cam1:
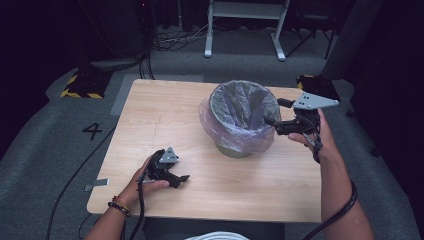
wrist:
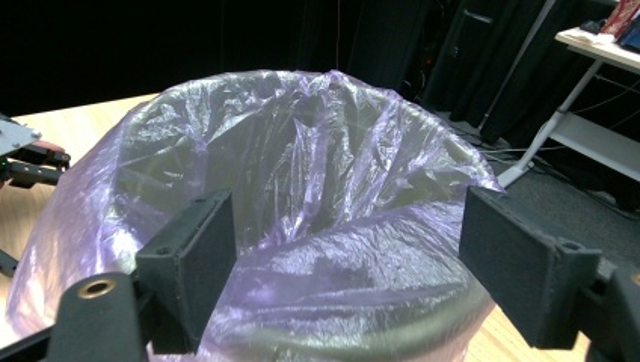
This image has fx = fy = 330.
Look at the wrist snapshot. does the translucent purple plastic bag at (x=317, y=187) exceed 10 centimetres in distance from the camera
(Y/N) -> Y
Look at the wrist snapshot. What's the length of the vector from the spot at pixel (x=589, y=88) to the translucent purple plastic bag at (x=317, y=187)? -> 186.2 centimetres
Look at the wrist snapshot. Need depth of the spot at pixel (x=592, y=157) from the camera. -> 153.3 centimetres
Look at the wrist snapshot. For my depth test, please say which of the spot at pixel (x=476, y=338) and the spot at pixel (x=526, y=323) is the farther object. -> The spot at pixel (x=476, y=338)
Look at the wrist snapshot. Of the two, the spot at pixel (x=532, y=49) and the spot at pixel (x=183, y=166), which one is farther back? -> The spot at pixel (x=532, y=49)
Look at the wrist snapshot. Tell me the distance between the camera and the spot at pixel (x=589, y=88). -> 154.2 centimetres
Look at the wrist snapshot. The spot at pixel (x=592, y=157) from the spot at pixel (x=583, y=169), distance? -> 24.1 centimetres
